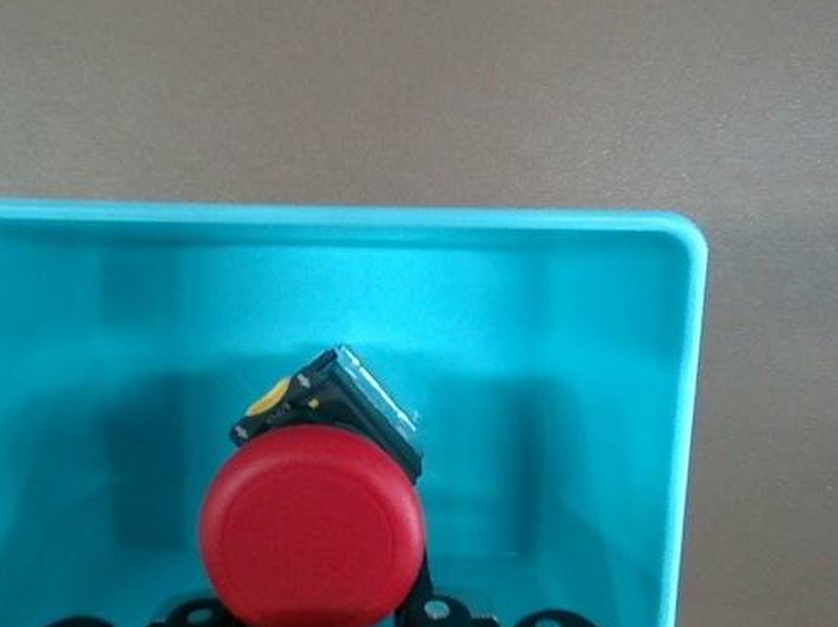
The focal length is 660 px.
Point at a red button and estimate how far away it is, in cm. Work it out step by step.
Location: (311, 514)
Endpoints: (199, 533), (424, 533)
Size in the image = 424 - 199 = 225 px
Real size ≈ 3.9 cm
Distance from the camera = focal length × real size / size in the image = 660 × 3.9 / 225 = 11.4 cm
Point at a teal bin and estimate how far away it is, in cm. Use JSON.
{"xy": [75, 351], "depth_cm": 17.2}
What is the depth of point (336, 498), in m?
0.110
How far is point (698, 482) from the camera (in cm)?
18.9
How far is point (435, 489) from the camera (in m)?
0.189
